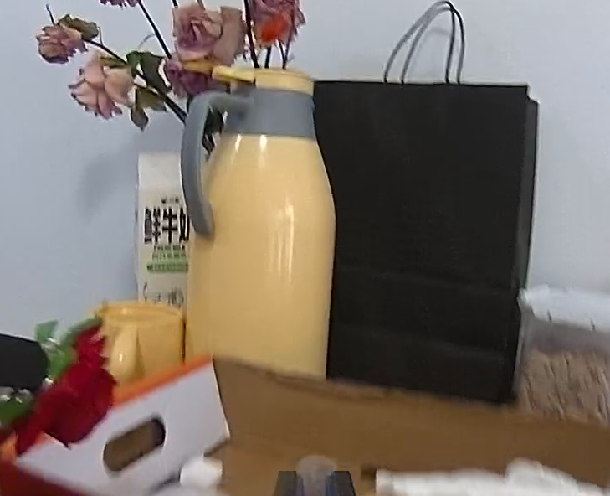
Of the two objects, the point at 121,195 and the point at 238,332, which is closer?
the point at 238,332

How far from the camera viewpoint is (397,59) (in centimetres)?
73.8

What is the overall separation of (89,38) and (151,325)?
41.8cm

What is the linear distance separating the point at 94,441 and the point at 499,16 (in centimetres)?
62.6

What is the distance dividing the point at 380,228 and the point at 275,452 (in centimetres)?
27.7

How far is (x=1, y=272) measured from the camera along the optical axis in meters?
1.112

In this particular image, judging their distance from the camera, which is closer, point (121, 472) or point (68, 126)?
point (121, 472)

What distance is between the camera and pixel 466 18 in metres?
0.698

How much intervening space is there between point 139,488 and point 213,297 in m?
0.218

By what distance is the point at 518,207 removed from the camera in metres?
0.571

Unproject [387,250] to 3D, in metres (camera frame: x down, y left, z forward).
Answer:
(0.002, -0.085, 0.647)

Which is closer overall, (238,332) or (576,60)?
(238,332)

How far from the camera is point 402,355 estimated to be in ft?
2.086

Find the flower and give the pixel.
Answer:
(78, 388)

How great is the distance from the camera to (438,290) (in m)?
0.618

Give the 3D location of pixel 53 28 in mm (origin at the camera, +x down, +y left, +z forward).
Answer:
(-292, 320, 726)

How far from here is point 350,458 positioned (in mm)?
446

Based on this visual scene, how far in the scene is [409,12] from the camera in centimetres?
72.9
